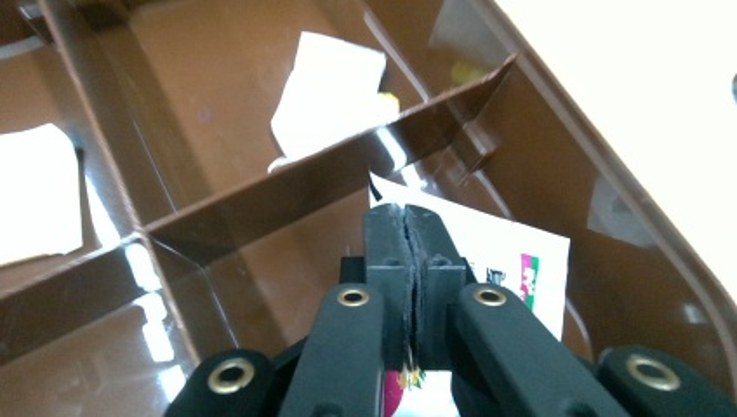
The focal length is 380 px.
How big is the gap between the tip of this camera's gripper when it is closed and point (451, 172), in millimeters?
63

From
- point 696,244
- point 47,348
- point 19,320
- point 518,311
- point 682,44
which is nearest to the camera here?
point 518,311

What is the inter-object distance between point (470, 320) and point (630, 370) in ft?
0.075

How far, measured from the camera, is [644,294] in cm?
12.1

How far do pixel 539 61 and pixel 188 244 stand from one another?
0.125m

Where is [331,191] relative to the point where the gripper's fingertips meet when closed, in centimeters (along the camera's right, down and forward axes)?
(-2.3, -1.3, 2.9)

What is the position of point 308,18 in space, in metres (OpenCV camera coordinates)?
(-0.029, -0.093, 0.184)

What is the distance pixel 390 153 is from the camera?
0.454 ft

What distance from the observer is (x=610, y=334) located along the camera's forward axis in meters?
0.140

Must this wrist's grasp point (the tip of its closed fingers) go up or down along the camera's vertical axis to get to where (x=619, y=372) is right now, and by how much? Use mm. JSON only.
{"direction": "down", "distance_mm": 16}

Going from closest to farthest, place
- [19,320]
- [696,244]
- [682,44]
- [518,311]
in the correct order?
1. [518,311]
2. [19,320]
3. [696,244]
4. [682,44]

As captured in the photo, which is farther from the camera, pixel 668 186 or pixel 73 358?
pixel 668 186

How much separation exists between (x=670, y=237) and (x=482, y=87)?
2.82 inches

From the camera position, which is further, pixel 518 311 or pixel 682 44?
pixel 682 44

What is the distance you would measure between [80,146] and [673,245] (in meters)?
0.209

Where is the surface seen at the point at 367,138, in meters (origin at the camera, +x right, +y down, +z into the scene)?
(0.000, -0.022, 0.117)

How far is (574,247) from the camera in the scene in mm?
139

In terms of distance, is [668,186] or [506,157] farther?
[668,186]

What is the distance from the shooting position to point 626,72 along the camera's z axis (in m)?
0.207

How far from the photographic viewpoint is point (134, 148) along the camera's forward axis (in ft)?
0.436

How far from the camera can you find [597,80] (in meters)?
0.203

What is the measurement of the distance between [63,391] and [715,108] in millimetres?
323

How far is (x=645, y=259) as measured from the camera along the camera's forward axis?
11.5cm

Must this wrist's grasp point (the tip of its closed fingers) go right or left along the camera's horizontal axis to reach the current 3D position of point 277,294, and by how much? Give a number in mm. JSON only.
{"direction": "left", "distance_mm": 43}

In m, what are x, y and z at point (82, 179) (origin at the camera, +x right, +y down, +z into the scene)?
(-0.111, -0.011, 0.145)

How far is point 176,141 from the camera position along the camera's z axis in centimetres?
15.5

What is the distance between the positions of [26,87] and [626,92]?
284 millimetres
